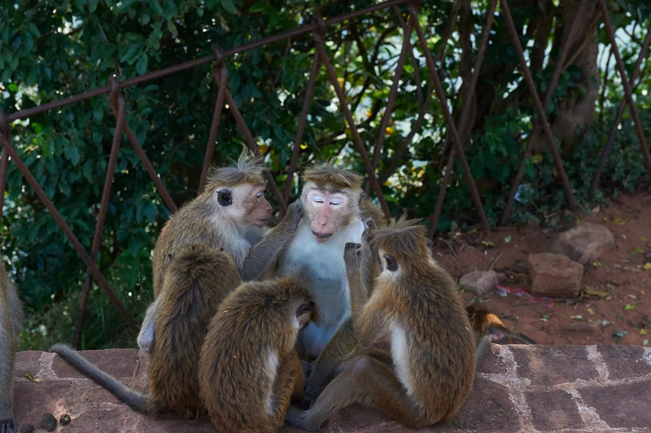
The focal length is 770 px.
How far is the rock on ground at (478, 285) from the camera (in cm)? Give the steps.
Edges: (460, 278), (502, 278)
True size ≈ 30.9 cm
Size in the image = 502 - 460 = 42 px
Distance from the camera = focal length × true size / size in the image = 770 × 30.9 / 42 = 566.5 cm
